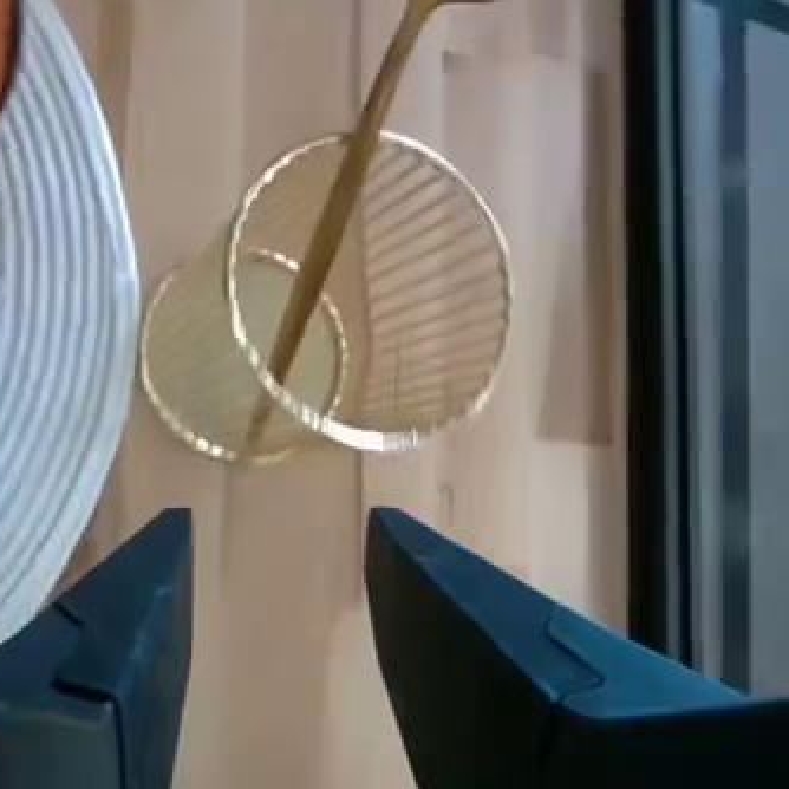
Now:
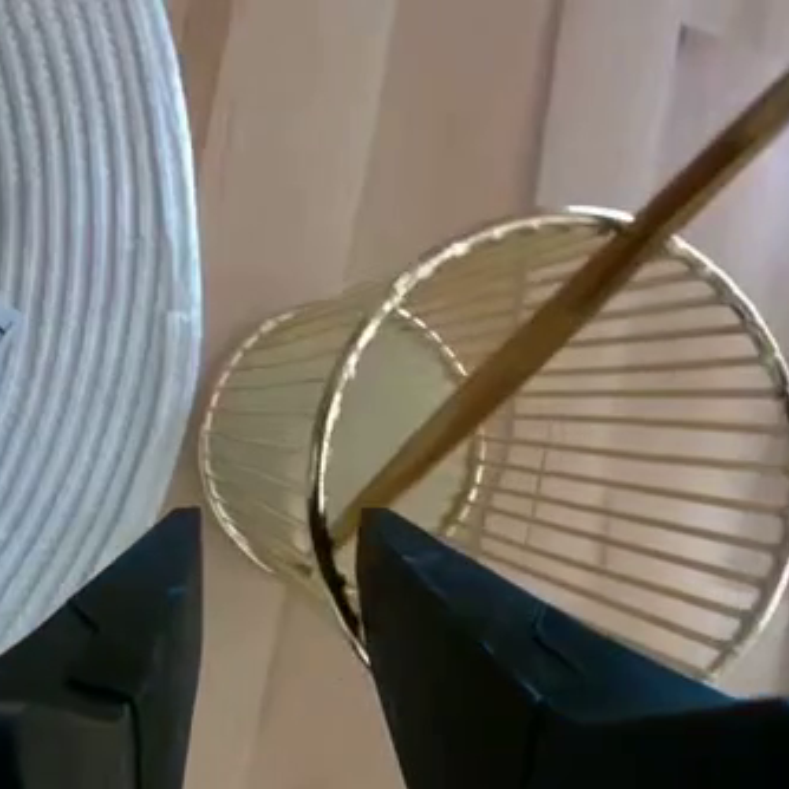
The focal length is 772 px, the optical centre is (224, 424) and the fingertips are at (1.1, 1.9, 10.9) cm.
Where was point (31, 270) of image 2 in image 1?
[10, 250]
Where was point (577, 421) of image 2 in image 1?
[416, 320]
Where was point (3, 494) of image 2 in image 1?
[9, 414]
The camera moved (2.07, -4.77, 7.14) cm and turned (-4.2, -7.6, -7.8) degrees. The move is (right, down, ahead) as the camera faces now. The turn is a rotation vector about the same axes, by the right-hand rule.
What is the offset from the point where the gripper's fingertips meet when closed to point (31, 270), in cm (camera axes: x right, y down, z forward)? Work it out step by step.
In image 1: (10, 250)
Lens distortion: small
Corrected for the turn = (10, 250) rotated by (4.2, 7.6, 7.8) degrees = (142, 174)
Shift in x = 142 - 31 = 111 px
Pixels from centre = 142 - 224 = -82 px
Depth = (focal length * move right - pixels from centre * move ahead) / shift = (772 * 2.07 - (-82) * 7.14) / 111 = (1598.04 - (-585.48)) / 111 = 2183.52 / 111 = 19.7 cm
Right of the camera = (x - centre x) * depth / focal length = (31 - 224) * 19.7 / 772 = -4.9 cm
Down from the camera = (y - centre y) * depth / focal length = (270 - 424) * 19.7 / 772 = -3.9 cm
From the fingertips = (right, down, depth) - fingertips = (-4.9, -3.9, 19.7) - (1.1, 1.9, 10.9) = (-6.0, -5.8, 8.8) cm
Between the fingers? no
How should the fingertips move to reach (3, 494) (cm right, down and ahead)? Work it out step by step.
In image 1: (9, 414)
Lens distortion: small
Corrected for the turn = (9, 414) rotated by (4.2, 7.6, 7.8) degrees = (122, 337)
Shift in y = 337 - 494 = -157 px
Pixels from centre = 337 - 424 = -87 px
Depth = (focal length * move down - pixels from centre * move ahead) / shift = (772 * (-4.77) - (-87) * 7.14) / (-157) = (-3682.44 - (-621.18)) / (-157) = -3061.26 / (-157) = 19.5 cm
Right of the camera = (x - centre x) * depth / focal length = (3 - 224) * 19.5 / 772 = -5.6 cm
Down from the camera = (y - centre y) * depth / focal length = (494 - 424) * 19.5 / 772 = 1.8 cm
From the fingertips = (right, down, depth) - fingertips = (-5.6, 1.8, 19.5) - (1.1, 1.9, 10.9) = (-6.7, -0.1, 8.6) cm
Between the fingers? no
